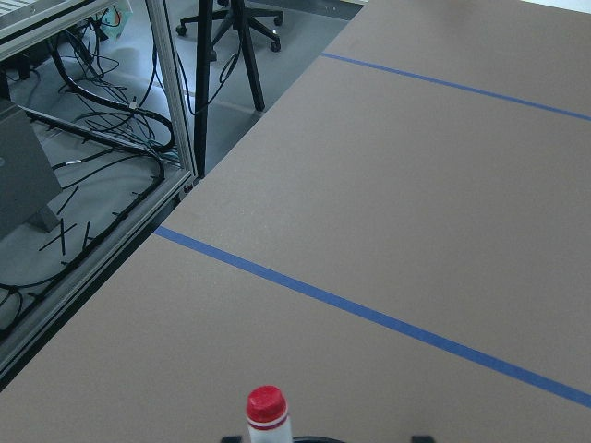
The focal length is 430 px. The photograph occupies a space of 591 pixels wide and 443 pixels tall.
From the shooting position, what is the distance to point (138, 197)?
146.1 centimetres

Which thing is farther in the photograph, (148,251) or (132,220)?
(132,220)

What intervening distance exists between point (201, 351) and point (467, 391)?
194 mm

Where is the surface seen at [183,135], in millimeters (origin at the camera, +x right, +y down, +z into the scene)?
(-384, -301, 1465)

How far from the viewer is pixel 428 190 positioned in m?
0.446

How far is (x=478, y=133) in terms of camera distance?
51.9cm

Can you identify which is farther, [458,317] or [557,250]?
[557,250]

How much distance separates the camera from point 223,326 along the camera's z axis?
33.2 cm

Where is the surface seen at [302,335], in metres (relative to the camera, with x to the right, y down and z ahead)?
(0.005, 0.086, 0.329)

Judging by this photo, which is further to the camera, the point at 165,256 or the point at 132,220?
the point at 132,220

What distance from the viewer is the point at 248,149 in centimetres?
48.3

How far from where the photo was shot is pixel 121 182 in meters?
1.519

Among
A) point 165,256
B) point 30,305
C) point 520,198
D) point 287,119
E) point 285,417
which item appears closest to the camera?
point 285,417

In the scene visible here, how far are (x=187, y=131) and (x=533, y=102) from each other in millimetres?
1147

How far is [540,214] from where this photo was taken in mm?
428

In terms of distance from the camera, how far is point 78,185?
1.505 meters

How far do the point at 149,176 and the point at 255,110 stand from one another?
709mm

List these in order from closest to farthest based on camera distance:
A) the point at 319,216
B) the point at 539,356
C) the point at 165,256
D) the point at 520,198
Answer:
the point at 539,356 → the point at 165,256 → the point at 319,216 → the point at 520,198

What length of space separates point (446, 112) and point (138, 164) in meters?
1.295

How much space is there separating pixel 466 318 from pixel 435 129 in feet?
0.859

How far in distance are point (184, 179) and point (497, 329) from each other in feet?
4.493

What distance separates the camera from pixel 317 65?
2.023 feet

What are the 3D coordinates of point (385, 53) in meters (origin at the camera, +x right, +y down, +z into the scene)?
(0.136, -0.257, 0.650)
